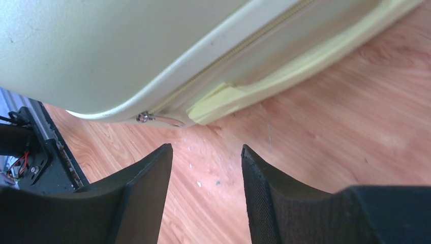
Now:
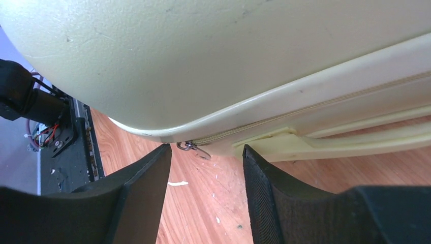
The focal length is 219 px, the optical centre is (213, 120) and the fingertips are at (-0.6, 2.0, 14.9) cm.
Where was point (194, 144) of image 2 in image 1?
[150, 114]
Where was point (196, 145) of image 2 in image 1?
[152, 115]
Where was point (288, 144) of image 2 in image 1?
[228, 96]
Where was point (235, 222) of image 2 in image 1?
[213, 181]
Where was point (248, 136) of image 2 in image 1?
[195, 98]
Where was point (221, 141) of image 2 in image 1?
[172, 106]
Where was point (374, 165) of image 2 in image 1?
[305, 97]
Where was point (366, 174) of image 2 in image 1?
[303, 107]
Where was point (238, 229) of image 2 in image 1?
[217, 185]
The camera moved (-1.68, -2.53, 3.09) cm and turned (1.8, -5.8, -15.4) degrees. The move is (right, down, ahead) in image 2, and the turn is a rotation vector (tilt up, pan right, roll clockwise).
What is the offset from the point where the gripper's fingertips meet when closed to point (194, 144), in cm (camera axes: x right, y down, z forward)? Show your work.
Match in image 1: (150, 114)
Lens distortion: small
Without the rotation = (150, 114) rotated by (-1.8, 5.8, 15.4) degrees = (176, 108)
Disparity in y = 108 - 144 = -36 px
Pixels from centre = 108 - 120 = -12 px
Depth = (focal length * move down - pixels from centre * move ahead) / disparity = (219 * (-2.53) - (-12) * 3.09) / (-36) = (-554.07 - (-37.08)) / (-36) = -516.99 / (-36) = 14.4 cm
Right of the camera = (x - centre x) * depth / focal length = (194 - 213) * 14.4 / 219 = -1.2 cm
Down from the camera = (y - centre y) * depth / focal length = (144 - 120) * 14.4 / 219 = 1.6 cm
From the fingertips = (right, down, depth) - fingertips = (-1.2, 1.6, 14.4) - (-0.6, 2.0, 14.9) = (-0.6, -0.4, -0.5) cm
Would the fingertips close on that exact spot? yes
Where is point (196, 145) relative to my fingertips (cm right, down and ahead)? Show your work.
Match in image 1: (152, 115)
Lens distortion: small
Without the rotation = (152, 115) rotated by (-1.8, 5.8, 15.4) degrees = (178, 109)
Disparity in y = 109 - 145 = -36 px
Pixels from centre = 109 - 120 = -11 px
Depth = (focal length * move down - pixels from centre * move ahead) / disparity = (219 * (-2.53) - (-11) * 3.09) / (-36) = (-554.07 - (-33.99)) / (-36) = -520.08 / (-36) = 14.4 cm
Right of the camera = (x - centre x) * depth / focal length = (196 - 213) * 14.4 / 219 = -1.1 cm
Down from the camera = (y - centre y) * depth / focal length = (145 - 120) * 14.4 / 219 = 1.6 cm
From the fingertips = (right, down, depth) - fingertips = (-1.1, 1.6, 14.4) - (-0.6, 2.0, 14.9) = (-0.5, -0.4, -0.5) cm
Would the fingertips close on that exact spot? yes
